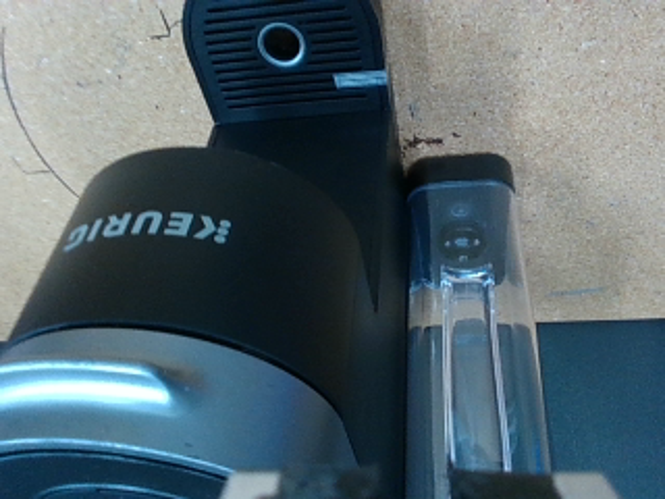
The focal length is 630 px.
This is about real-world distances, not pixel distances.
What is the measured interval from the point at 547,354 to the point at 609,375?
5.5 centimetres

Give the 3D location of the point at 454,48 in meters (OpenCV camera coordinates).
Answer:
(0.070, -0.127, 0.405)

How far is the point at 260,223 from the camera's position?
0.698 ft

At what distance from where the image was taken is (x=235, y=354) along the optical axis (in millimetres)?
179

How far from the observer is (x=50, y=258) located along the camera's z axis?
21.9cm

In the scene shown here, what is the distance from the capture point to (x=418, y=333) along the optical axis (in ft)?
1.241

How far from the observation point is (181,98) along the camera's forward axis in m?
0.452

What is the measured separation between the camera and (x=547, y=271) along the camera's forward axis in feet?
1.816

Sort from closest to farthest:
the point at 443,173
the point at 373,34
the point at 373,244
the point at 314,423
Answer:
the point at 314,423
the point at 373,244
the point at 373,34
the point at 443,173

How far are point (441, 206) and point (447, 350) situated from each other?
0.156 metres

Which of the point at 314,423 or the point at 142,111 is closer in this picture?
the point at 314,423

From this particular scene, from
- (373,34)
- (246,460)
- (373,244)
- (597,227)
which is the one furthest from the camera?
(597,227)

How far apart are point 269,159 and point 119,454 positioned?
0.839 feet

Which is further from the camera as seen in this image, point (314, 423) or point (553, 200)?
point (553, 200)

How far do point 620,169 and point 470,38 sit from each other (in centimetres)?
15.6

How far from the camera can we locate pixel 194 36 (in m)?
0.381

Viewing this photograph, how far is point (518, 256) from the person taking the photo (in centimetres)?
41.5

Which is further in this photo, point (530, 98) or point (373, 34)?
point (530, 98)

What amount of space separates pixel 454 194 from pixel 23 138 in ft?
1.085

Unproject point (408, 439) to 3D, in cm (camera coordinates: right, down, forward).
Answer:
(3.5, 10.1, 33.8)

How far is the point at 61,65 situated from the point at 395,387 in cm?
31.7

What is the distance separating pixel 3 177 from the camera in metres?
0.528

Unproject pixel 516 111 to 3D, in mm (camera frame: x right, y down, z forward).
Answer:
(118, -94, 435)
